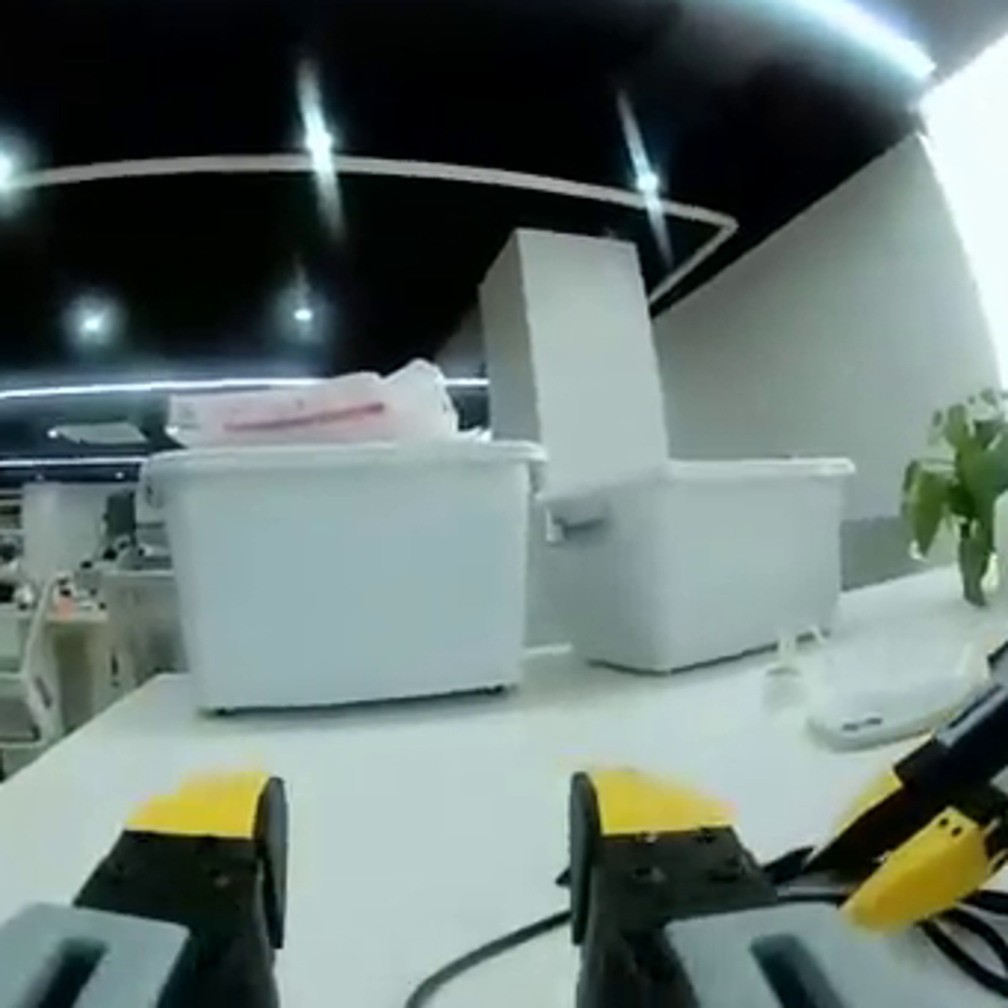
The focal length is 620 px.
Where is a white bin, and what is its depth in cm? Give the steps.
Location: (347, 574)
Endpoints: (179, 580), (524, 569)
Apparent size = sqrt((524 - 179)**2 + (580 - 569)**2) = 345 px
True size ~ 37.1 cm
Depth = focal length * true size / apparent size = 620 * 37.1 / 345 = 66.7 cm
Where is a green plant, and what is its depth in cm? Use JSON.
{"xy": [938, 501], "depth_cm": 72.0}
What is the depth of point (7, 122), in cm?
207.4
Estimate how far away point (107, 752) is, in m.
0.452
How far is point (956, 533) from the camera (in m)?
0.711
